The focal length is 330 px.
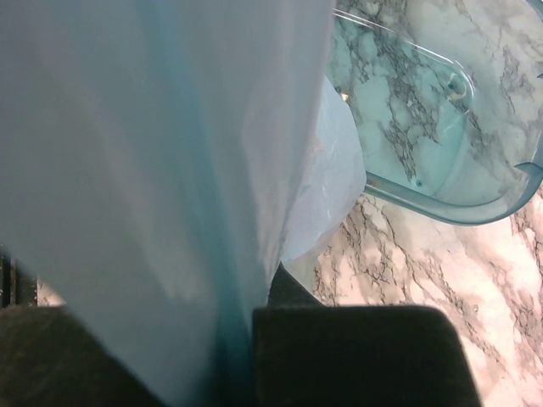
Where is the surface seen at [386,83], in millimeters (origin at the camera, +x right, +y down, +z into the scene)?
(128, -138, 376)

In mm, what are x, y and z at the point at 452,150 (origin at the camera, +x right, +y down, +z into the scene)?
(196, -60, 362)

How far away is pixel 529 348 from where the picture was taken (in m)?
0.320

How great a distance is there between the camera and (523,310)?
1.077 feet

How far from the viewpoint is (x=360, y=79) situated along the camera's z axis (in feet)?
1.230

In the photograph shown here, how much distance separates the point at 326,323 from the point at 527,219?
1.358ft

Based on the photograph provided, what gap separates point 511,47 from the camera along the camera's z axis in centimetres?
39.9

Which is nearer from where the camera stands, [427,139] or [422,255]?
[422,255]

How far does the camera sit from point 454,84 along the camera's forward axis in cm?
38.1

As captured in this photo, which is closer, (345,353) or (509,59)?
(345,353)

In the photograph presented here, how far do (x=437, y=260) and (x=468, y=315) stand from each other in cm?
5.9

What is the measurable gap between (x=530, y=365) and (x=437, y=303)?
0.341ft

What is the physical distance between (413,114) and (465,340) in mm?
240

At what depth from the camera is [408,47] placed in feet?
1.276

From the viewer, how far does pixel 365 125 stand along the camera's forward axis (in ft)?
1.189

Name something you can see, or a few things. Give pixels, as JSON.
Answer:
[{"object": "plastic bag", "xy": [144, 170]}]

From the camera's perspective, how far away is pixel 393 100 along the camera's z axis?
37.2 cm

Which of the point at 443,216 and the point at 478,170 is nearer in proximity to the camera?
the point at 443,216
